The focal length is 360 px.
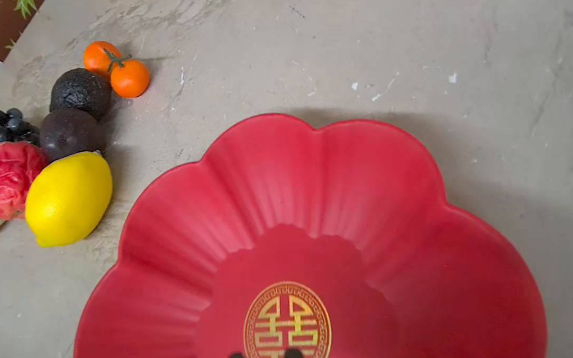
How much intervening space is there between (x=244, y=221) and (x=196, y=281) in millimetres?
54

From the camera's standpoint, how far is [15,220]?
38.2cm

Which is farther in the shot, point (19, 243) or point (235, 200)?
point (19, 243)

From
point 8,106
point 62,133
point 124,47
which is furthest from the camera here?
point 8,106

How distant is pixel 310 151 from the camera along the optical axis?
24.2cm

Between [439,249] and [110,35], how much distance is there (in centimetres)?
49.4

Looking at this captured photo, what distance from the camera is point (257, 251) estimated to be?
0.265m

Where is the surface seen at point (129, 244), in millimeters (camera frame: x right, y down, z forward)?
(-113, 44, 248)

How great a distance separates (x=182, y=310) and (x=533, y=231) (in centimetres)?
22.7

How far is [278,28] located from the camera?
367mm

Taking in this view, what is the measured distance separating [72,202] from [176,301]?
0.428 feet

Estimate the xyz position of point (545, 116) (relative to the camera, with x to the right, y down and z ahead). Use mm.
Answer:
(163, -38, 241)

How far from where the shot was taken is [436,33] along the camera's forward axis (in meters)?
0.297

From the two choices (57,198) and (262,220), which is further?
(57,198)

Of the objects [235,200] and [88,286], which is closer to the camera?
[235,200]

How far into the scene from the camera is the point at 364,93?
0.970 feet

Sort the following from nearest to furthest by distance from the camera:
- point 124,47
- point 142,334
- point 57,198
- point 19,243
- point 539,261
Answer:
point 539,261 → point 142,334 → point 57,198 → point 19,243 → point 124,47

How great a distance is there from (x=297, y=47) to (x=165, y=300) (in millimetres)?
241

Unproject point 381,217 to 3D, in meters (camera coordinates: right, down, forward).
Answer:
(0.058, 0.022, 0.227)

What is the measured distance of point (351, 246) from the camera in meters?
0.244

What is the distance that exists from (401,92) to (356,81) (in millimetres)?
38

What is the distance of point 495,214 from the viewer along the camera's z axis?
8.89 inches

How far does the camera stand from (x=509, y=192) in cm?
22.9
